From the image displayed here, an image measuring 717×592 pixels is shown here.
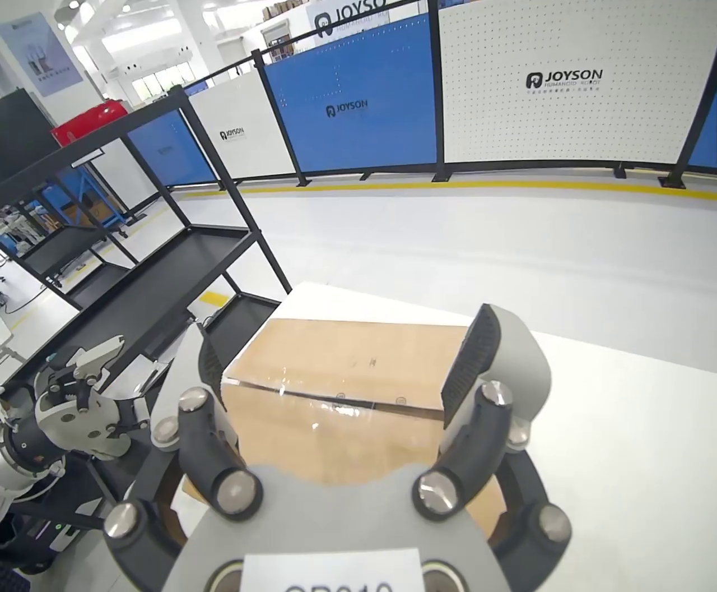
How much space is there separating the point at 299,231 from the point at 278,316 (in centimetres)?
168.5

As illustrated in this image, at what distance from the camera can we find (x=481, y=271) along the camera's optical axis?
143.3 cm

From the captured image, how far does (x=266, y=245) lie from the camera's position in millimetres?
813

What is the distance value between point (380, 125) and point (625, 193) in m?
1.770

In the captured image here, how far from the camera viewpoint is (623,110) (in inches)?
55.88

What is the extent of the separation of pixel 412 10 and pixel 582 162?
60.50 inches

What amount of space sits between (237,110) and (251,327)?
2688 millimetres

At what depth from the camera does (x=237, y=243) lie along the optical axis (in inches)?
29.09

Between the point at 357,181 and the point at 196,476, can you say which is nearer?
the point at 196,476

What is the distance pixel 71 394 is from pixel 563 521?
39.7 cm

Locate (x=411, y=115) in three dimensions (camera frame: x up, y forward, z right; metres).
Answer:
(1.412, 2.024, 0.470)

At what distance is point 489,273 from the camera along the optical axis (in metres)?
1.406

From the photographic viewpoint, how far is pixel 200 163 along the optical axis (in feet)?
10.960

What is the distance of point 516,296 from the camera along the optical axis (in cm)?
126.9

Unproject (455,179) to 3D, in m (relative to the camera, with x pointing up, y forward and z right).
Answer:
(0.984, 2.200, 0.866)

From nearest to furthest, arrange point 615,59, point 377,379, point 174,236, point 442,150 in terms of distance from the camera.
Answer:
point 377,379, point 174,236, point 615,59, point 442,150

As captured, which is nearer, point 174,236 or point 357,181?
point 174,236

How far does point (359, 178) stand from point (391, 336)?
2.665 meters

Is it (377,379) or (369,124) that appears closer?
(377,379)

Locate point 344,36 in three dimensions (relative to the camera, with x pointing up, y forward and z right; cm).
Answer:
(197.8, 189.8, -5.2)

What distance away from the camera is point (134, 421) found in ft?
1.042

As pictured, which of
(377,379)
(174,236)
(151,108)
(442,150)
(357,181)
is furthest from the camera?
(357,181)

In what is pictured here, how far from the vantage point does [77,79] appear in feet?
9.235
